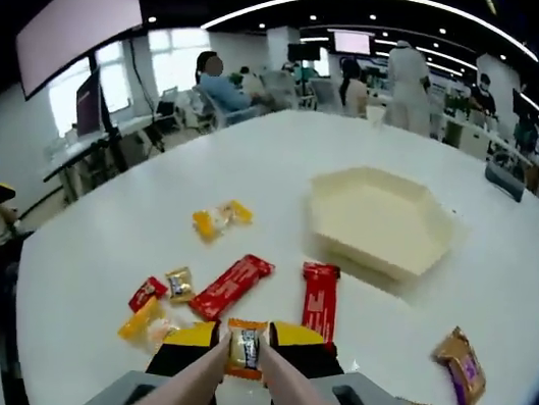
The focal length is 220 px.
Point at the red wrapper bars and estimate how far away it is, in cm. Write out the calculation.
Location: (230, 286)
Edge pixels: (221, 274), (241, 297)
Span in pixels = √((241 − 221)² + (297 − 274)²) = 30 px
True span ≈ 2.8 cm
Depth = focal length × true span / span in pixels = 220 × 2.8 / 30 = 20.5 cm
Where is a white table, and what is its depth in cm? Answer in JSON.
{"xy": [120, 242], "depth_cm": 28.0}
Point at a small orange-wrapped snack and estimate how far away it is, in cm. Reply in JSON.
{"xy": [247, 347], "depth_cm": 9.1}
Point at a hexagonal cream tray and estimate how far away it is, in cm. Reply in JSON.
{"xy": [379, 225], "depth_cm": 23.6}
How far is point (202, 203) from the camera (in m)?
0.331
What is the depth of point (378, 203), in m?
0.271
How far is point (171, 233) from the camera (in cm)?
28.2
